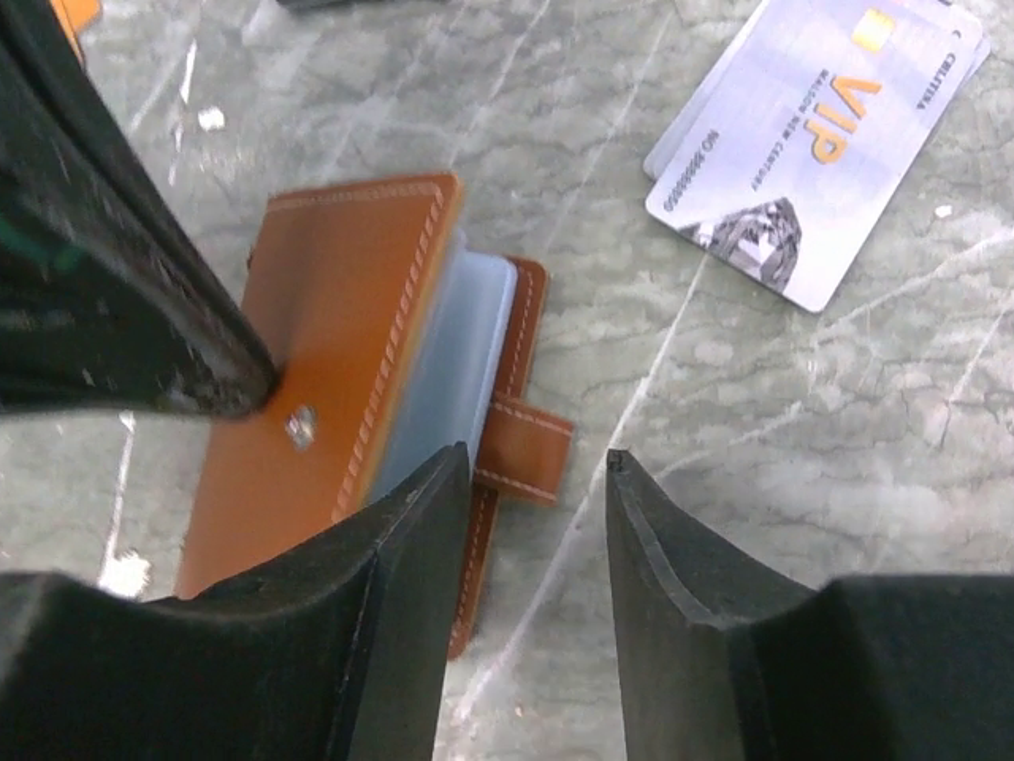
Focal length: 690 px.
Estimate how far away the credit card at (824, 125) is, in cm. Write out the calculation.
True size ~ 5.4 cm
Edges: (729, 67), (904, 173)
Size in pixels = sqrt((904 - 729)**2 + (173 - 67)**2) = 205 px
Distance = focal length * true size / size in pixels = 690 * 5.4 / 205 = 18.2 cm
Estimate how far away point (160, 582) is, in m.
0.179
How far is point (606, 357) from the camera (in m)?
0.182
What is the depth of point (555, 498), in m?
0.167
